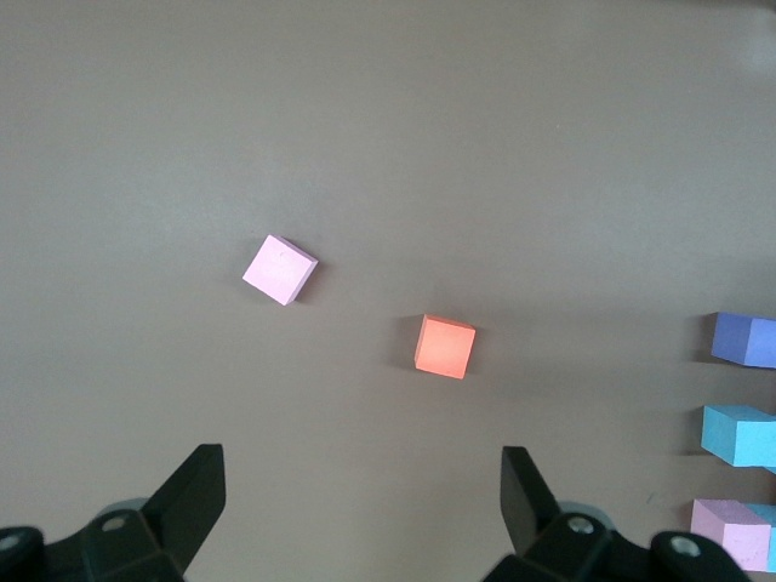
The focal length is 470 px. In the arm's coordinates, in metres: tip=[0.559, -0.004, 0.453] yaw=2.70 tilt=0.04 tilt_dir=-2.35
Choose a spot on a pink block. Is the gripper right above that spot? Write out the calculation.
Pink block: at (281, 267)
Going straight down, the gripper lands at: (379, 327)
Offset right in the picture ≈ -0.114 m
Offset up in the picture ≈ 0.080 m
Picture right, in the arm's axes = (cos(yaw), sin(yaw)) = (cos(2.70), sin(2.70)) = (-0.904, 0.427)
Picture up, in the arm's axes = (-sin(yaw), cos(yaw)) = (-0.427, -0.904)
Move = offset right * picture right + offset up * picture up = -0.114 * (-0.904, 0.427) + 0.080 * (-0.427, -0.904) = (0.069, -0.121) m
Goal = tip + move = (0.559, -0.004) + (0.069, -0.121) = (0.628, -0.125) m
Length of the move = sqrt(0.069^2 + (-0.121)^2) = 0.139 m
Lined up (within 0.02 m)? 0.139 >= 0.02, so no
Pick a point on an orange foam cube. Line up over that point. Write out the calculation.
Orange foam cube: at (445, 340)
Going straight down, the gripper lands at: (379, 327)
Offset right in the picture ≈ 0.079 m
Offset up in the picture ≈ -0.010 m
Picture right, in the arm's axes = (cos(yaw), sin(yaw)) = (cos(2.70), sin(2.70)) = (-0.904, 0.427)
Picture up, in the arm's axes = (-sin(yaw), cos(yaw)) = (-0.427, -0.904)
Move = offset right * picture right + offset up * picture up = 0.079 * (-0.904, 0.427) + (-0.010) * (-0.427, -0.904) = (-0.067, 0.043) m
Goal = tip + move = (0.559, -0.004) + (-0.067, 0.043) = (0.492, 0.039) m
Length of the move = sqrt((-0.067)^2 + 0.043^2) = 0.080 m
Lined up to begin with (within 0.02 m)? 0.080 >= 0.02, so no
